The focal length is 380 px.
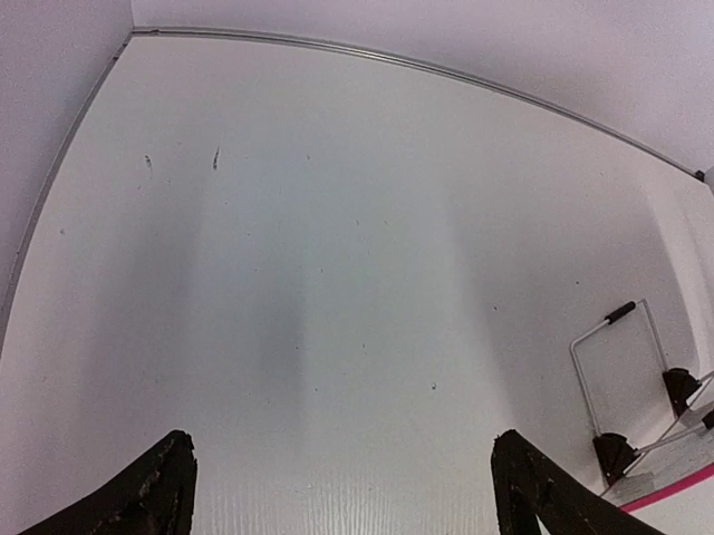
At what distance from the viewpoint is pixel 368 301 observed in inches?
11.60

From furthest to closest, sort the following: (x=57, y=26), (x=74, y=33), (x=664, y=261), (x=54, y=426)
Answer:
1. (x=664, y=261)
2. (x=74, y=33)
3. (x=57, y=26)
4. (x=54, y=426)

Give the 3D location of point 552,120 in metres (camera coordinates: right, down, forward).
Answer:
(0.297, -0.202, 0.470)

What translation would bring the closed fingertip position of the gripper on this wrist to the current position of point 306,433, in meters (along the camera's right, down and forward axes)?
(-0.029, 0.068, 0.150)

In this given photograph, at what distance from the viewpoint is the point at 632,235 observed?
414mm

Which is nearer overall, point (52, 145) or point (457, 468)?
point (457, 468)

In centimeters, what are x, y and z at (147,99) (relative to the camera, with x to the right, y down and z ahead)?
(-20.6, -16.6, 33.1)

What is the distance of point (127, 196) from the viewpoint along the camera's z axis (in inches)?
11.23

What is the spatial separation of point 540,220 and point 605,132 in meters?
0.321

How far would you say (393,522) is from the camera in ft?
0.744

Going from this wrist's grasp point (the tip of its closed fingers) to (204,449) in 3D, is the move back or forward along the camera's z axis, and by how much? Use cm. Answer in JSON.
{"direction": "forward", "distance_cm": 13.0}

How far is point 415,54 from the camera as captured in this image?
1.527 ft

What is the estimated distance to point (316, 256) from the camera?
0.986 feet

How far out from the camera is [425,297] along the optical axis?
30.7 centimetres

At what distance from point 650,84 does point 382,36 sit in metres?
0.464

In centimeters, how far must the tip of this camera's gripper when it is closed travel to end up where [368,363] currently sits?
18.3

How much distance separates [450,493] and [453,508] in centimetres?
1.4

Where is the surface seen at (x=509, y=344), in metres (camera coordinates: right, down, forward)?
(0.141, 0.073, 0.306)

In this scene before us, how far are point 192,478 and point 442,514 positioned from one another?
0.226 metres

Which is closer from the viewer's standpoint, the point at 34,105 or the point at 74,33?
the point at 34,105

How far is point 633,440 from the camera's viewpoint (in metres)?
0.291

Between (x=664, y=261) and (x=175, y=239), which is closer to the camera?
(x=175, y=239)

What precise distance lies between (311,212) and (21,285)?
0.259 metres

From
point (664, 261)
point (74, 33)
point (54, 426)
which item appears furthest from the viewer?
point (664, 261)

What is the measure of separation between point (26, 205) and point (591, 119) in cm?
80.0

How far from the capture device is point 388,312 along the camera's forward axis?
29.4 centimetres

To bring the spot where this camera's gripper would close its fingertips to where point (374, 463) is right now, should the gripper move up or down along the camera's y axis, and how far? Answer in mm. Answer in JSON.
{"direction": "down", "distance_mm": 92}
